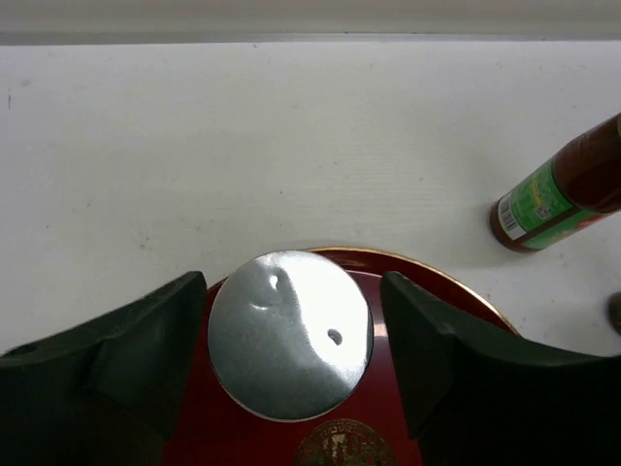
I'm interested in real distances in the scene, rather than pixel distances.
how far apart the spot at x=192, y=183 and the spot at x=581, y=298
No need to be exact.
33 cm
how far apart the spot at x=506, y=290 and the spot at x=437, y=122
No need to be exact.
16 cm
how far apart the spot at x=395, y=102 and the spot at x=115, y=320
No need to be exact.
33 cm
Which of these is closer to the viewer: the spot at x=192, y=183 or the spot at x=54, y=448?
The spot at x=54, y=448
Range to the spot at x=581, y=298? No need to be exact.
30 cm
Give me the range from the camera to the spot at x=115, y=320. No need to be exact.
9 cm
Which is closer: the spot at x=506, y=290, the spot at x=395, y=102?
The spot at x=506, y=290
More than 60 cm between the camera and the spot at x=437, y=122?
No
